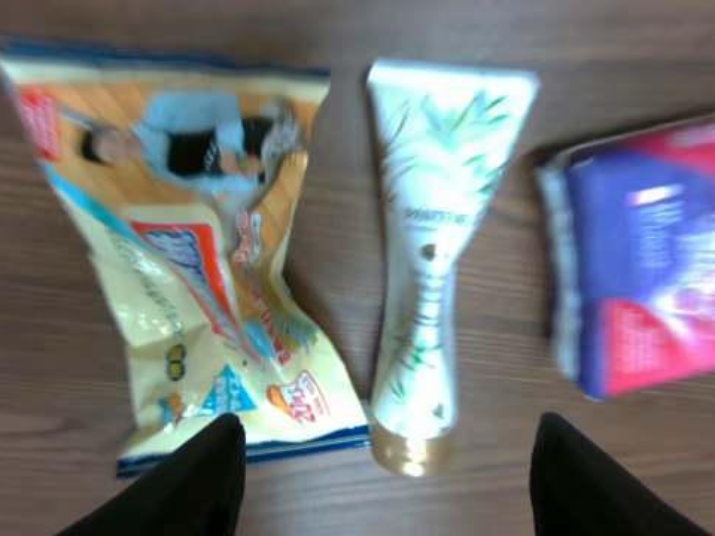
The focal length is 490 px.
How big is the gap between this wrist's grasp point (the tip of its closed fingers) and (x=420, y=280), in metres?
0.137

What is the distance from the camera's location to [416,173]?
0.222 m

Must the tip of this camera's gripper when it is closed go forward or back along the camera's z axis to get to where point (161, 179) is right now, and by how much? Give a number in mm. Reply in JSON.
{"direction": "forward", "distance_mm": 107}

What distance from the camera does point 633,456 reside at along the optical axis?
0.331 metres

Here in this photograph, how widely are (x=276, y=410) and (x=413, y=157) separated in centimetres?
15.5

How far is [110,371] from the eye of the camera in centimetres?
28.9

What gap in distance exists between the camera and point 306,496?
0.326m

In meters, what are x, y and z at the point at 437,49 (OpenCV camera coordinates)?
(0.041, -0.110, 0.242)

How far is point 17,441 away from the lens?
0.983ft

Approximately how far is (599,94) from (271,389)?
0.235 metres

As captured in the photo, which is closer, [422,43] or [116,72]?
[116,72]

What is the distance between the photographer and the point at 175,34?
235mm

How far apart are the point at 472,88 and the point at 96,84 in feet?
0.533

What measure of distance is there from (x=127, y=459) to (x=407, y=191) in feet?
0.671

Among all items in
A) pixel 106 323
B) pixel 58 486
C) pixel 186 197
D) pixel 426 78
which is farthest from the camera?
pixel 58 486

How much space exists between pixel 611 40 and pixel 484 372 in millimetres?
201

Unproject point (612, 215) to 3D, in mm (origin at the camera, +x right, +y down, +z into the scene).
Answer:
(117, -24, 214)

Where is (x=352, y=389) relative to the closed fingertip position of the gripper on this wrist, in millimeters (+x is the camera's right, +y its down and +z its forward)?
(-6, 35, 181)

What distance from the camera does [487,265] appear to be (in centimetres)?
28.0

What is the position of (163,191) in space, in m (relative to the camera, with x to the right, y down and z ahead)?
(-0.080, -0.032, 0.203)

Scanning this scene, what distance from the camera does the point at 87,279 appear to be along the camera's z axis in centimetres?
27.1

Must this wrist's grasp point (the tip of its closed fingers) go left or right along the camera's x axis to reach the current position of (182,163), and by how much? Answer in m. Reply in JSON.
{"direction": "left", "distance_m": 0.074}

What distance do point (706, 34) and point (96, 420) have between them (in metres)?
0.408

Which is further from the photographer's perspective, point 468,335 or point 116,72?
point 468,335

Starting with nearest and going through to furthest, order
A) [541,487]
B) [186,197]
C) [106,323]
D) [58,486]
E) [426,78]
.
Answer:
1. [541,487]
2. [186,197]
3. [426,78]
4. [106,323]
5. [58,486]

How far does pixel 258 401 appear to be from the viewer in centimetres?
27.3

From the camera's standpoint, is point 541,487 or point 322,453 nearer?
point 541,487
